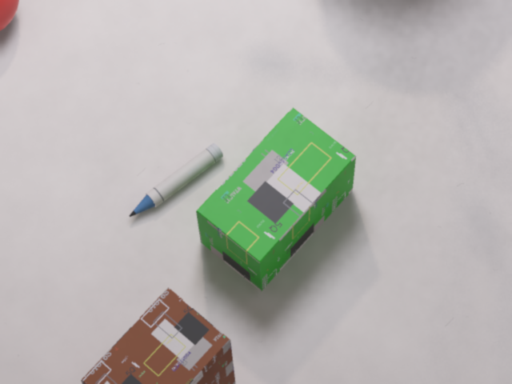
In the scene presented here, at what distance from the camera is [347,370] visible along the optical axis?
53.53 inches

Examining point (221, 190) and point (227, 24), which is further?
point (227, 24)

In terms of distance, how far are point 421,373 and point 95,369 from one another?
0.30m

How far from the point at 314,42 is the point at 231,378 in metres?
0.34

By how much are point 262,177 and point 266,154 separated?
0.02 meters

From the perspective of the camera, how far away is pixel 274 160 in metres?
1.35

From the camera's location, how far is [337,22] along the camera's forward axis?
1479 mm

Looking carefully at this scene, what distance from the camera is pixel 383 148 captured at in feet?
4.70

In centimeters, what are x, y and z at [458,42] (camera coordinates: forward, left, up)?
(147.0, -18.2, 13.5)

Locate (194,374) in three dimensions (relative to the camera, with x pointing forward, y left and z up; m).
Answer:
(1.201, 0.046, -0.134)

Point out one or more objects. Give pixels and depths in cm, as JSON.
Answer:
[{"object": "box", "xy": [276, 198], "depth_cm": 133.4}]

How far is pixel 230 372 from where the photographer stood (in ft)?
4.21

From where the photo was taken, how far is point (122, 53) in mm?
1472

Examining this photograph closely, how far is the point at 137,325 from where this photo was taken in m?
1.22

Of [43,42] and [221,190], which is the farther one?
[43,42]

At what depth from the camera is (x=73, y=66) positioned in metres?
1.47

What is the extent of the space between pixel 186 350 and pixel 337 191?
237 mm

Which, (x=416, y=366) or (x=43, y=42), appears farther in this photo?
(x=43, y=42)
